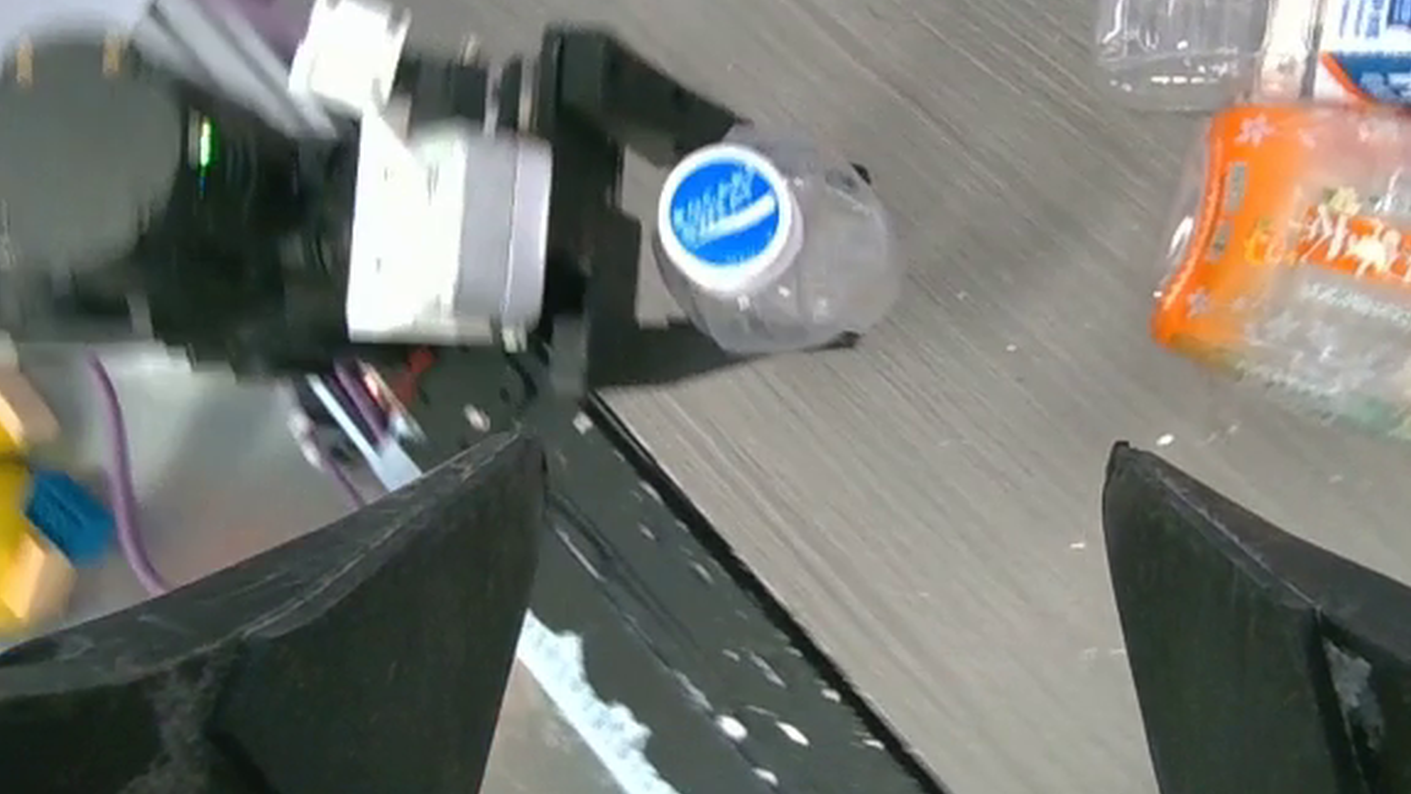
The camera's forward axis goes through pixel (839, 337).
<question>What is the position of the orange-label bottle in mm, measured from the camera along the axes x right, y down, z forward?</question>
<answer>(203, -27, 397)</answer>
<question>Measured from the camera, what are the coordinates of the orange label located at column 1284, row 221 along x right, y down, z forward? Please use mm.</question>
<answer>(168, -43, 398)</answer>
